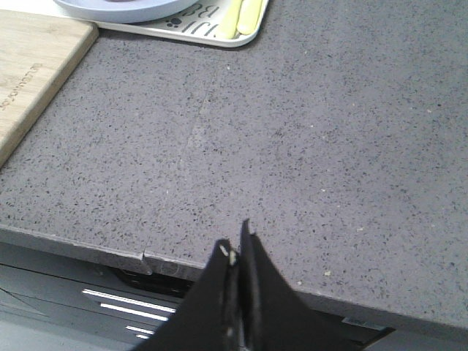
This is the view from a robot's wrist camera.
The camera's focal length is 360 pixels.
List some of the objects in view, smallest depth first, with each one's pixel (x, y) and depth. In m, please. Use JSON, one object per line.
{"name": "wooden cutting board", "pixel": [38, 53], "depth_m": 0.410}
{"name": "yellow utensil", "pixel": [227, 28], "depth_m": 0.430}
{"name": "white tray", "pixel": [198, 23], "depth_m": 0.446}

